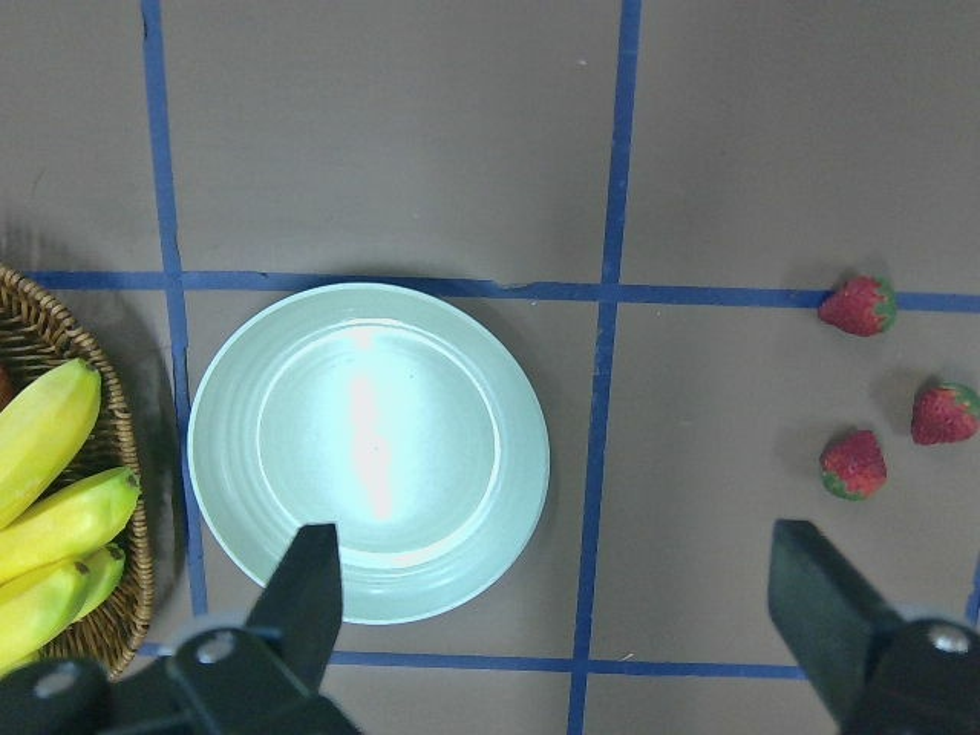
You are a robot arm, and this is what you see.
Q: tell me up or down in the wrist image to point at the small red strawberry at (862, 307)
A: Shift up.
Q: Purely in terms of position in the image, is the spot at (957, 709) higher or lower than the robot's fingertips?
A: The spot at (957, 709) is lower in the image.
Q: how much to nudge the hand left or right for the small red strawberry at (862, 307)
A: From here, 0.166 m right.
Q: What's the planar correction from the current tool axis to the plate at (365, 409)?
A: Shift 0.093 m left and 0.036 m down.
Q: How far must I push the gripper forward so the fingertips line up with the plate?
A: 0.237 m in the pointing direction.
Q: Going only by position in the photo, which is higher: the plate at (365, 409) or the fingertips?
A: The plate at (365, 409) is higher in the photo.
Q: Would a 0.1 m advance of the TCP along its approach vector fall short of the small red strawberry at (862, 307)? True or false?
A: true
